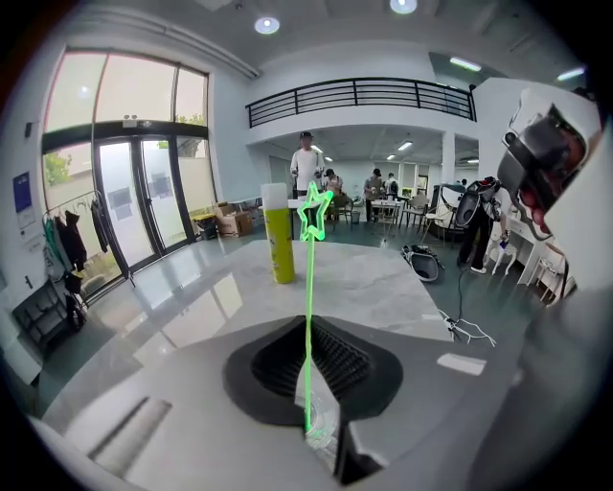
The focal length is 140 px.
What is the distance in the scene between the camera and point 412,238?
7.496 feet

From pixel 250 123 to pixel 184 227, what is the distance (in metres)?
3.452

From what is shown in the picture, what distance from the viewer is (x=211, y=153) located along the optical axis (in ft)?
9.050

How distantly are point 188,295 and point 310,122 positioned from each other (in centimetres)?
393.1

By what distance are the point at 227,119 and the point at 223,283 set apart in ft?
14.380

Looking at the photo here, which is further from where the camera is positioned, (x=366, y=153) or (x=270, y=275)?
(x=366, y=153)

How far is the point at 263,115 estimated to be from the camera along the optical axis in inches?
123.53

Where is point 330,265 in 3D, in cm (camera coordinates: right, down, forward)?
(7.6, 6.2, 42.6)

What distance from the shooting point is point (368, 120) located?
240.0cm

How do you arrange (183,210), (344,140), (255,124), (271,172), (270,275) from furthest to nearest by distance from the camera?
(271,172), (344,140), (255,124), (183,210), (270,275)

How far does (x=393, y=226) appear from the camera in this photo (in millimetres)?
2968

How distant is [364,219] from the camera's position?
3.848 m

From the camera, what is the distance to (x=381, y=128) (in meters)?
2.729

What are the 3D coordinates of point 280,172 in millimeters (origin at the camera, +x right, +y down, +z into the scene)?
(-1001, -2866, 5311)

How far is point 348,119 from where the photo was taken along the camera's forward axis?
252.7cm

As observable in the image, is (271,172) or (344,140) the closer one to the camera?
(344,140)

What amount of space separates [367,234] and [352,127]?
2509 millimetres
